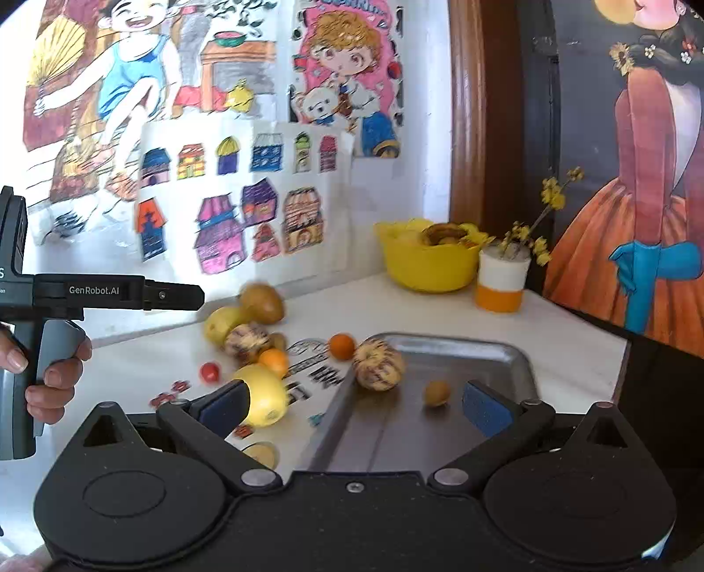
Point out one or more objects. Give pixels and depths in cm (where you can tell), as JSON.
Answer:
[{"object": "striped melon", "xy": [379, 363], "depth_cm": 29.3}, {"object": "orange-and-white cup", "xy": [502, 282], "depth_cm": 44.3}, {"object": "dark poster panel", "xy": [638, 176]}, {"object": "metal tray", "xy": [493, 352], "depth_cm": 36.1}, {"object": "red cherry tomato", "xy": [210, 372], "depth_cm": 31.5}, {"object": "small brown fruit", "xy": [437, 393], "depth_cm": 28.6}]

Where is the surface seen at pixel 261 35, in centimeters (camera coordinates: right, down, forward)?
(-13.3, -37.4, 33.1)

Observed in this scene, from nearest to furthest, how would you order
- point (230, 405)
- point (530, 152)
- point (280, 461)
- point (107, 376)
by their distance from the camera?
point (230, 405) < point (280, 461) < point (107, 376) < point (530, 152)

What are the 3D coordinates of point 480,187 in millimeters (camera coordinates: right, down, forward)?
(232, -218, 561)

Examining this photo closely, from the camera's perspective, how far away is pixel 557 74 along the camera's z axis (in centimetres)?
49.9

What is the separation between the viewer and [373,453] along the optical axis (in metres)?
0.25

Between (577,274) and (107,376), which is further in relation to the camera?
(577,274)

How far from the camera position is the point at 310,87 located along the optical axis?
41.6cm

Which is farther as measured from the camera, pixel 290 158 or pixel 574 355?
pixel 290 158

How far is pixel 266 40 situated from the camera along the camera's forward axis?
33.9 centimetres

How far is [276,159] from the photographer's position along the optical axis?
1.382ft

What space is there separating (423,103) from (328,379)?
0.56m

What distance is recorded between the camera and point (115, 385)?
0.28m

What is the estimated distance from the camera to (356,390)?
312 mm

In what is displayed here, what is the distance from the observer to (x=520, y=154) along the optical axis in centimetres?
63.9

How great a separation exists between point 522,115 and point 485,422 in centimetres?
77.1

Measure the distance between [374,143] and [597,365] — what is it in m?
0.50

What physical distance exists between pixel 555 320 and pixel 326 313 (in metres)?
0.35
